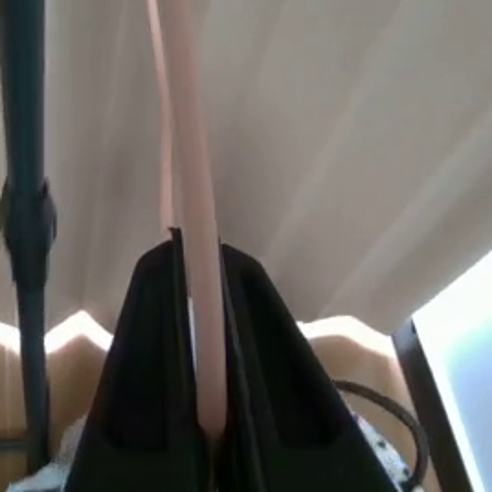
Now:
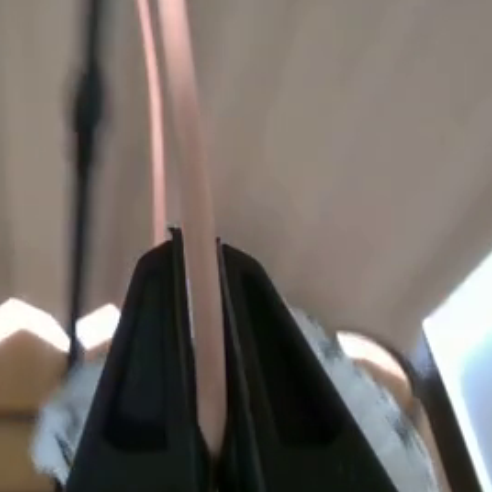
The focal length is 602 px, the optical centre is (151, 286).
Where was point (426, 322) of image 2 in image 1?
[413, 312]
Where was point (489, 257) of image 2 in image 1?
[485, 254]
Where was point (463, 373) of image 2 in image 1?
[452, 367]
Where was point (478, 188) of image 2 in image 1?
[479, 185]
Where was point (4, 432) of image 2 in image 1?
out of view
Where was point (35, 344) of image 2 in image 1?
out of view
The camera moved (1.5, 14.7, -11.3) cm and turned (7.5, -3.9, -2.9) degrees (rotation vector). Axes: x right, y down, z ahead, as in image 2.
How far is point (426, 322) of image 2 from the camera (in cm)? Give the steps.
Same point in image 1: (413, 312)
Lens distortion: small
Without the rotation = (413, 312) rotated by (-7.5, 3.9, 2.9) degrees = (464, 409)
Disparity in y = 409 - 322 = 87 px
Pixels from centre = 409 - 286 = 123 px
Depth = (focal length · move down - pixels from centre · move ahead) / disparity = (602 · 14.7 - 123 · (-11.3)) / 87 = (8849.4 - (-1389.9)) / 87 = 10239.3 / 87 = 117.7 cm
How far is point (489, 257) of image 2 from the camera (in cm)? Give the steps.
Same point in image 1: (485, 254)
Lens distortion: small
Without the rotation = (485, 254) rotated by (-7.5, 3.9, 2.9) degrees = (541, 352)
Disparity in y = 352 - 257 = 95 px
Pixels from centre = 352 - 286 = 66 px
Depth = (focal length · move down - pixels from centre · move ahead) / disparity = (602 · 14.7 - 66 · (-11.3)) / 95 = (8849.4 - (-745.8)) / 95 = 9595.2 / 95 = 101.0 cm
